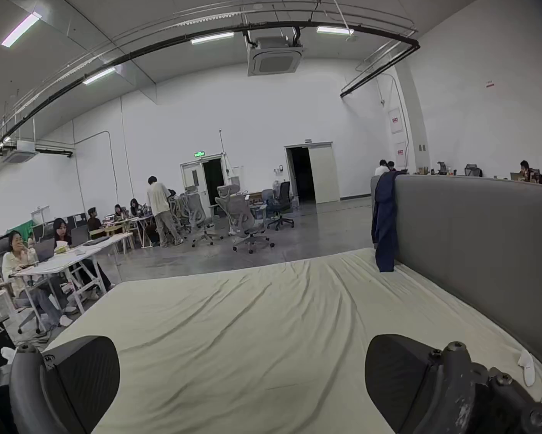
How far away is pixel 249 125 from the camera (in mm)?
6954

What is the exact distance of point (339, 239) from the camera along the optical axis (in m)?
3.45

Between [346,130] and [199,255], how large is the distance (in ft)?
21.77

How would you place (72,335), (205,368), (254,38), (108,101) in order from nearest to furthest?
(205,368) → (72,335) → (254,38) → (108,101)

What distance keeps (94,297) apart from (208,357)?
2.54 meters

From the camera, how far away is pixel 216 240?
4.46 m

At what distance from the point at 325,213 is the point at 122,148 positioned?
286.00 inches

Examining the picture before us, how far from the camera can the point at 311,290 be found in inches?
41.88

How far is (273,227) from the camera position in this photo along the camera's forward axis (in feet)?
16.20

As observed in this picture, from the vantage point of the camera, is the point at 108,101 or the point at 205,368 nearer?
the point at 205,368

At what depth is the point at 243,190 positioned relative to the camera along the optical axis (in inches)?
286.27

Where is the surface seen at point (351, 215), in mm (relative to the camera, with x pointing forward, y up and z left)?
(5117, 54, -1958)

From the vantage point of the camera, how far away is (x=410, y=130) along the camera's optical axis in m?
6.24

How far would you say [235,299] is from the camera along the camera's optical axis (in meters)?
1.06

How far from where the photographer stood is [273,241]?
386.3cm

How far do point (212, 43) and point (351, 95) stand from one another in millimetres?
5127

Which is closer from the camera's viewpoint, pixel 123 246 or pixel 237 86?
pixel 123 246

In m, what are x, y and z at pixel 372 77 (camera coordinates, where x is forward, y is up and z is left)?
(5.152, 4.031, -3.048)

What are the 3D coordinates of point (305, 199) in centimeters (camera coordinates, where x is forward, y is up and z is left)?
(811.3, 64.9, -129.9)

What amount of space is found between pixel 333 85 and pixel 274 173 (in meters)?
4.06

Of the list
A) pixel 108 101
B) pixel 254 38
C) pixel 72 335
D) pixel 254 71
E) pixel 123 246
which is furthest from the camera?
pixel 108 101

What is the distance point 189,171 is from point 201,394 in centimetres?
726.7

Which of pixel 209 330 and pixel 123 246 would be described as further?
pixel 123 246
